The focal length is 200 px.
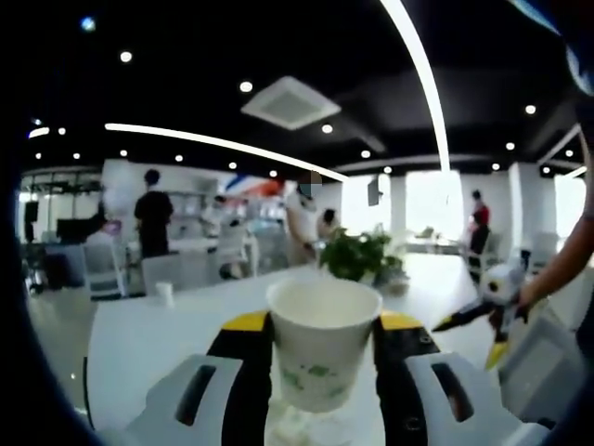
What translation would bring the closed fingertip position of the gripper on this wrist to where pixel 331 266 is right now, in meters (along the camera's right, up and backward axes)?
(0.072, -0.113, -0.726)

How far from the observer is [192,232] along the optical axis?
409.0 cm

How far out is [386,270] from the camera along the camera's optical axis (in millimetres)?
839

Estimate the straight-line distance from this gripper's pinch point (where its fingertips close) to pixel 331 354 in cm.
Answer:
4.5

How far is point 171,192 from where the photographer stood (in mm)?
3670

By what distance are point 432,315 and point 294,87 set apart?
2.131 metres

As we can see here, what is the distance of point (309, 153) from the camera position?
184.85 inches

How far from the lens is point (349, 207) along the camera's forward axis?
19.761 feet

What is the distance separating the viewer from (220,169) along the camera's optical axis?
15.371ft

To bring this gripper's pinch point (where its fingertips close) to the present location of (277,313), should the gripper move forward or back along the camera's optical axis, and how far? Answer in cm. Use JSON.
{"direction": "back", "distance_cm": 3.4}

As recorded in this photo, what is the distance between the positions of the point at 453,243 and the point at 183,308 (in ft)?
11.423

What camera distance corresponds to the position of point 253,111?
6.825 ft

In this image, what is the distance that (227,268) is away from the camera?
2.704 meters

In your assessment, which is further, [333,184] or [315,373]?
[333,184]

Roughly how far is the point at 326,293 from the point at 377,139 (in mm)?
4112

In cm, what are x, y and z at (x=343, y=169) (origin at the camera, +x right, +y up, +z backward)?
(77.0, 161.9, -524.8)

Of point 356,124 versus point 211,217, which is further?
point 211,217

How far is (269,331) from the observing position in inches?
3.69

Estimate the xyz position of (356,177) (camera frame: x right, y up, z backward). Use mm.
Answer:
(1257, 1549, -5852)

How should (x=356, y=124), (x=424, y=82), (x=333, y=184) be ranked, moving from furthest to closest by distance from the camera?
(x=333, y=184) → (x=356, y=124) → (x=424, y=82)

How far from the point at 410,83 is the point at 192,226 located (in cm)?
505.6

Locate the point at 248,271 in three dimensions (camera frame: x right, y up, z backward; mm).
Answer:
(-1044, -667, -2882)

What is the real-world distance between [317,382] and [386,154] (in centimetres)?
501.7

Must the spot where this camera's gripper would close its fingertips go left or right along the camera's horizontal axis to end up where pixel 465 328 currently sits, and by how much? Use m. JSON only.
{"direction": "right", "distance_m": 0.481}

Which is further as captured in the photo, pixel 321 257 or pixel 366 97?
pixel 366 97

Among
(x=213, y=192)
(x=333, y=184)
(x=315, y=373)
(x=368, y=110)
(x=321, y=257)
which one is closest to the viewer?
(x=315, y=373)

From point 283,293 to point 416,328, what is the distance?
79mm
